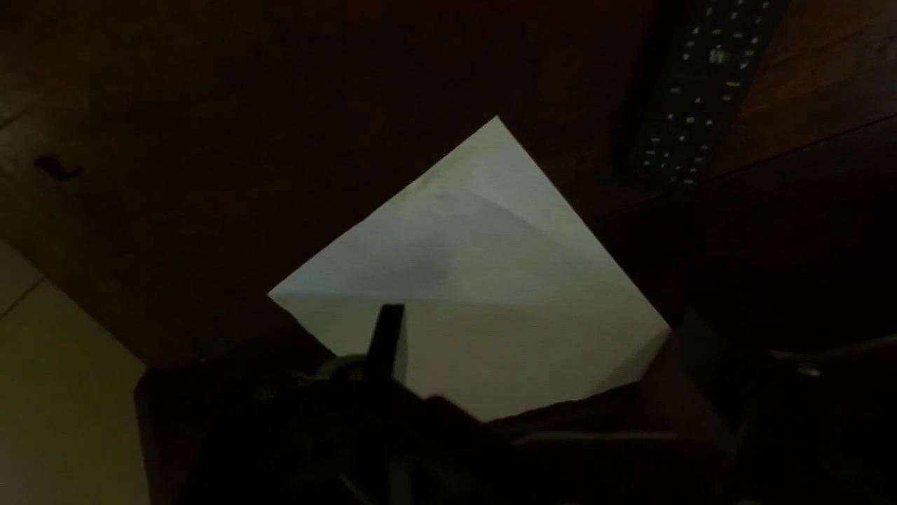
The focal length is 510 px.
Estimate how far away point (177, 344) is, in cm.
50.5
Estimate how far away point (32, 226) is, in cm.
42.5
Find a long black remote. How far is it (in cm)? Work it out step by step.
Position in the image: (727, 29)
Opposite edges: (663, 68), (740, 103)
Span in the image = √((740 − 663)² + (103 − 68)²) = 85 px
True span ≈ 5.2 cm
Depth = focal length × true span ÷ span in the image = 510 × 5.2 ÷ 85 = 31.2 cm
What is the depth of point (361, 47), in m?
0.325
